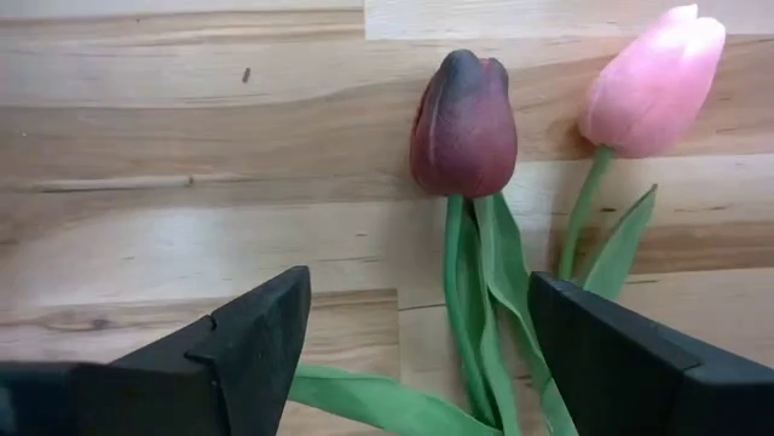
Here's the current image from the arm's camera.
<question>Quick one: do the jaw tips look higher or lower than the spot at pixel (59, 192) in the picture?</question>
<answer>lower</answer>
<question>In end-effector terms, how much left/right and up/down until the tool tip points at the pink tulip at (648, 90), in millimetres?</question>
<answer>right 68 mm and up 53 mm</answer>
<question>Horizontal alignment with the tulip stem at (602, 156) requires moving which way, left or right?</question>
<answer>right</answer>
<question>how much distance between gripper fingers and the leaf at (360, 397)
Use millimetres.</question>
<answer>62 mm</answer>
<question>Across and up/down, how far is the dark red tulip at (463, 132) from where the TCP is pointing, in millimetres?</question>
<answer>right 11 mm and up 41 mm</answer>
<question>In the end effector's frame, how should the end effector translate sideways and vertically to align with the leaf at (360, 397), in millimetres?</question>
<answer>left 21 mm and down 56 mm</answer>
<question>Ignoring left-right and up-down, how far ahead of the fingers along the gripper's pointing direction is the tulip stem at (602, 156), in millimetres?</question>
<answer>42 mm</answer>
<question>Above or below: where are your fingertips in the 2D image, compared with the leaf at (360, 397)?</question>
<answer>above</answer>
